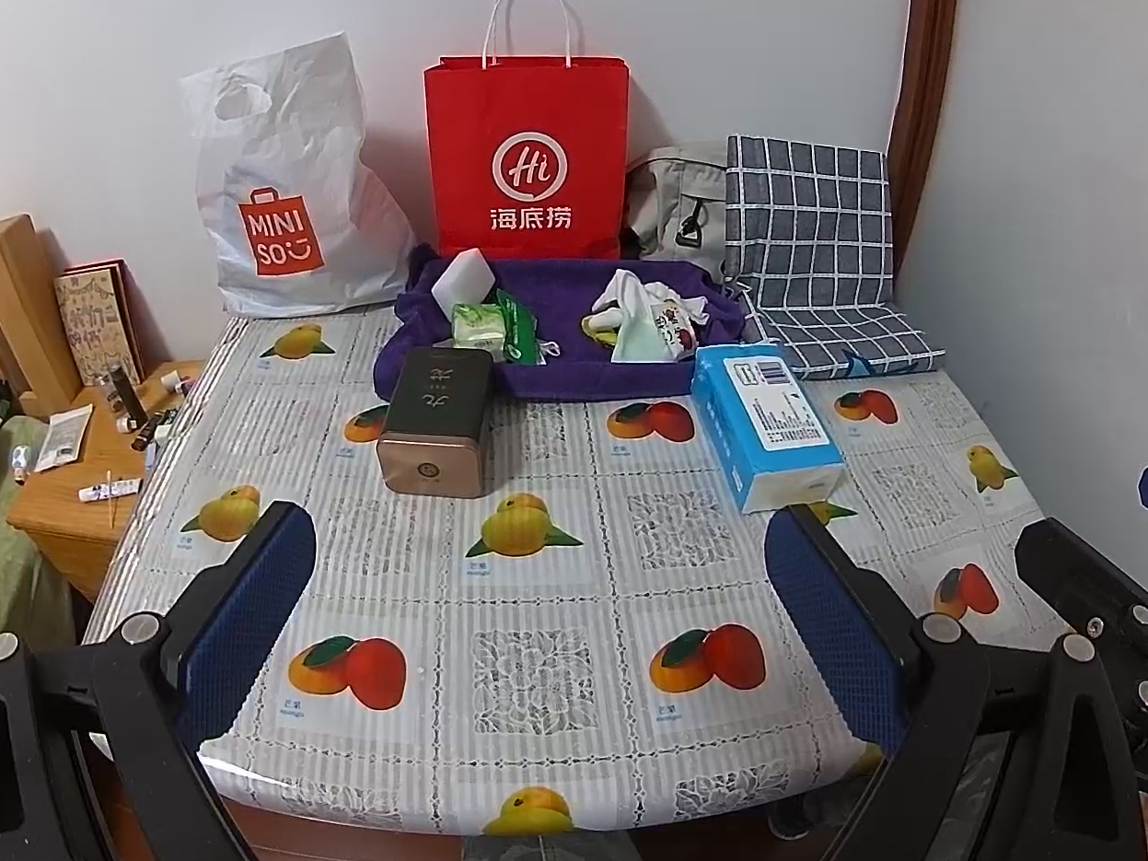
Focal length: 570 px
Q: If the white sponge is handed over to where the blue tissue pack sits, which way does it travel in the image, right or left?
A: right
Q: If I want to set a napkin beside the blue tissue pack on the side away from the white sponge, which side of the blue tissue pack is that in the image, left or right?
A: right
